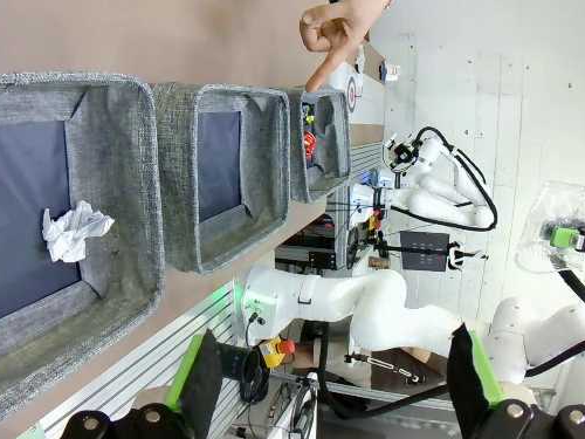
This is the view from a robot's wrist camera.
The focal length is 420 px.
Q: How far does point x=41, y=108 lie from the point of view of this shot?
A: about 32.4 cm
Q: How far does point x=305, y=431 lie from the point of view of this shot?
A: about 124.2 cm
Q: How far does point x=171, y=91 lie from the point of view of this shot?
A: about 44.2 cm
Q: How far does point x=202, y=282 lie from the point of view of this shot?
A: about 63.3 cm
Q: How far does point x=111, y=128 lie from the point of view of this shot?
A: about 37.5 cm
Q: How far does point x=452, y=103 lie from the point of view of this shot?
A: about 326.7 cm
